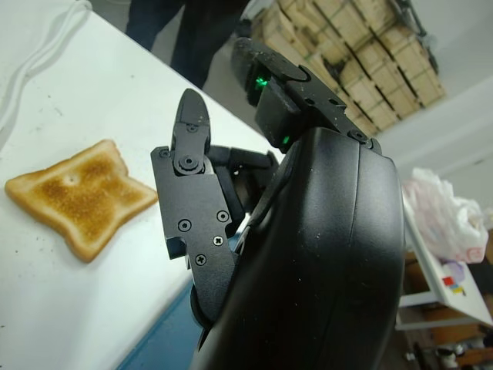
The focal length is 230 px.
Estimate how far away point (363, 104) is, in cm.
281.2
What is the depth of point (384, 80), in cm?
256.9
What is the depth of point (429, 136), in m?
2.775
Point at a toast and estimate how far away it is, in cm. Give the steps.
Location: (81, 197)
Edge pixels: (45, 224), (121, 155)
Size in pixels = √((121 − 45)² + (224 − 155)²) = 103 px
True size ≈ 9.9 cm
Distance from the camera = focal length × true size / size in pixels = 230 × 9.9 / 103 = 22.1 cm
